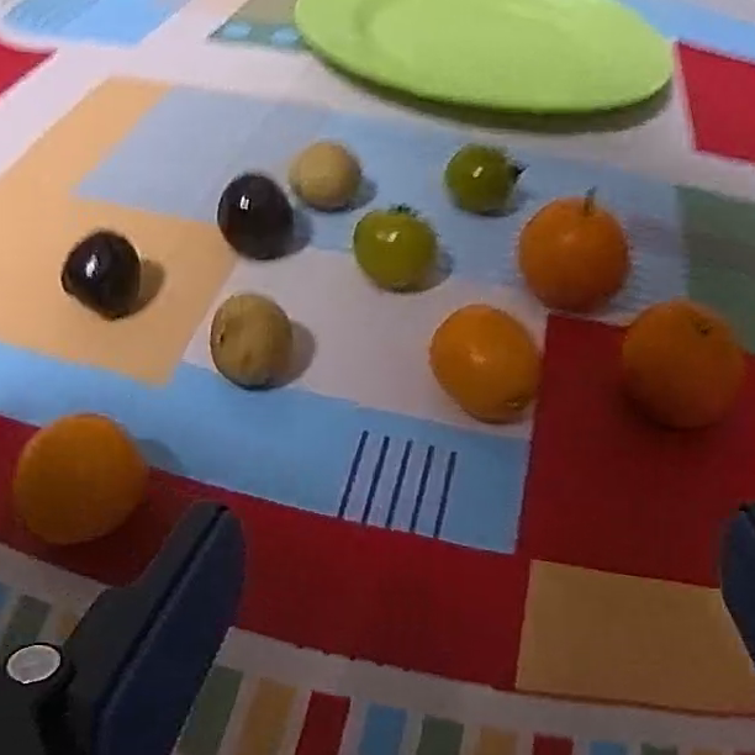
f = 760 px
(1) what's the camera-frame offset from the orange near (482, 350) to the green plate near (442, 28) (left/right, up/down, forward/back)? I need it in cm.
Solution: left 2.5 centimeters; up 17.6 centimeters; forward 21.3 centimeters
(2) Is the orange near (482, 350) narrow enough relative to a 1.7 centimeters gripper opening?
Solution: no
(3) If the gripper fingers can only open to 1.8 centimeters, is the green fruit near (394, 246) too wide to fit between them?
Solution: yes
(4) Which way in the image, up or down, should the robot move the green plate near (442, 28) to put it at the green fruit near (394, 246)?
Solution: down
